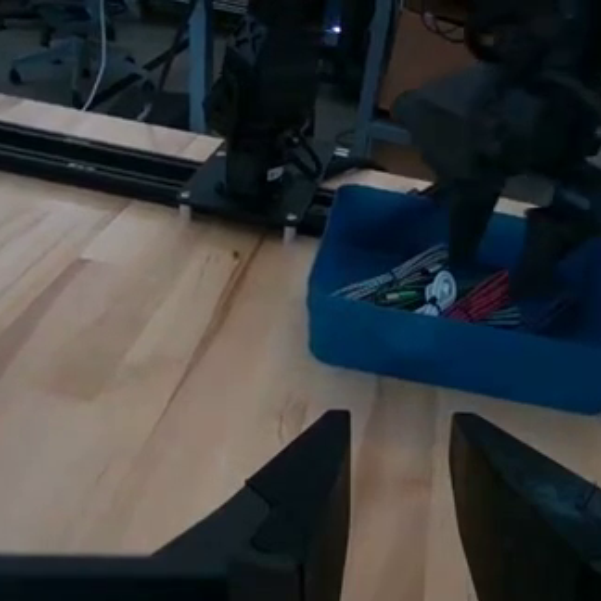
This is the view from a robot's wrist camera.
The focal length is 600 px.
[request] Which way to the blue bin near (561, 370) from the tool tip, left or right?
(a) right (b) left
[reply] (a) right
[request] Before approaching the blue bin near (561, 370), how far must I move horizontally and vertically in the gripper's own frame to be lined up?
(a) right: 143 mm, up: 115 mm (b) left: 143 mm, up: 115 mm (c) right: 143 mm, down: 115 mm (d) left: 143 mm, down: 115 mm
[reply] (c) right: 143 mm, down: 115 mm
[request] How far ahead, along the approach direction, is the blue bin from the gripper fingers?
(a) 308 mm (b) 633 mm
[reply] (a) 308 mm
